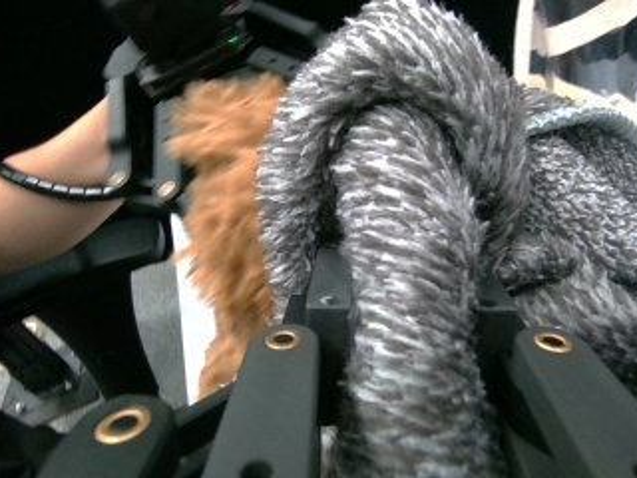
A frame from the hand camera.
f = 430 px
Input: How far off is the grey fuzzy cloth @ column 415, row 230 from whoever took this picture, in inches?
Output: 3.0 in
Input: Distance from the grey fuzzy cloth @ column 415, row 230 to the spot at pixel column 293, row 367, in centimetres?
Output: 3.2 cm
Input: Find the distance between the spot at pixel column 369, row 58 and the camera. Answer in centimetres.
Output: 7.9 cm
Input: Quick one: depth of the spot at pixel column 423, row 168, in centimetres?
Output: 7.8 cm
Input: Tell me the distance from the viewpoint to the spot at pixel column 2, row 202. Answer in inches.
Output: 13.7 in
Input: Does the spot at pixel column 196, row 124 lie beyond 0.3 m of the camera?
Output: no
